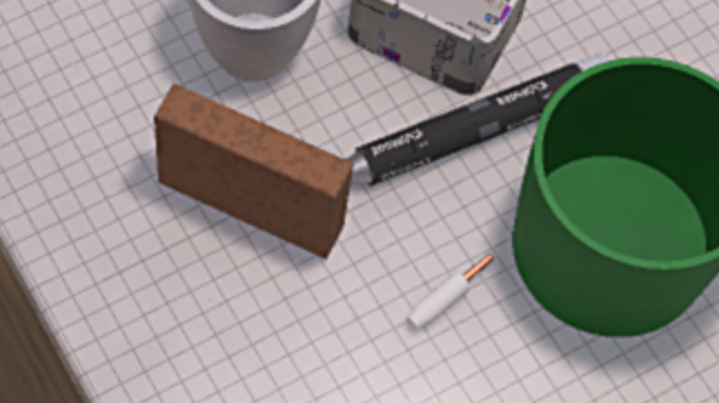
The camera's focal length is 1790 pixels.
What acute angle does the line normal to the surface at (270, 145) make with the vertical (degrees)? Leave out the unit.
0
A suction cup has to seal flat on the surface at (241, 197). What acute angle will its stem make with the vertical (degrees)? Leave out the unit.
90
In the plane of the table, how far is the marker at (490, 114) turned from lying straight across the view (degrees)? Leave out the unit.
25
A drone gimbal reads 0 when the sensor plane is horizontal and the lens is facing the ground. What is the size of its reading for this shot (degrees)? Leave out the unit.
26
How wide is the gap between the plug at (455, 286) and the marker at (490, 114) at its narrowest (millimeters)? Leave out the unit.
49
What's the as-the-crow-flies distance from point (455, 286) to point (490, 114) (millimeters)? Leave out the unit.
82
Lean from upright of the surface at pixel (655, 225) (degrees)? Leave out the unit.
90
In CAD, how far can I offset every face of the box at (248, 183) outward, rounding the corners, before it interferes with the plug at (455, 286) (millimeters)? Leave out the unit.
44
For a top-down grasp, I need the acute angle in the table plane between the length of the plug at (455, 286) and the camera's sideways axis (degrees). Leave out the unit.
43
